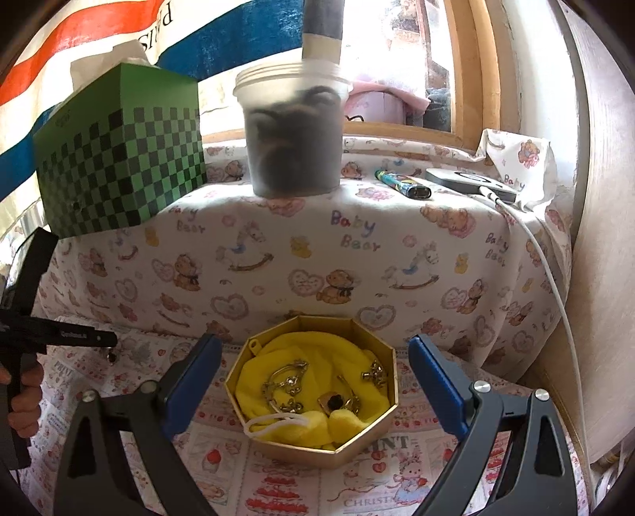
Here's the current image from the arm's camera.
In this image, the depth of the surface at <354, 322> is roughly 7.8 inches.
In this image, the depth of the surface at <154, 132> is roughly 5.6 inches.
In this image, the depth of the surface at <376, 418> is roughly 5.0 inches.
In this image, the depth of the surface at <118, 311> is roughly 8.8 inches.
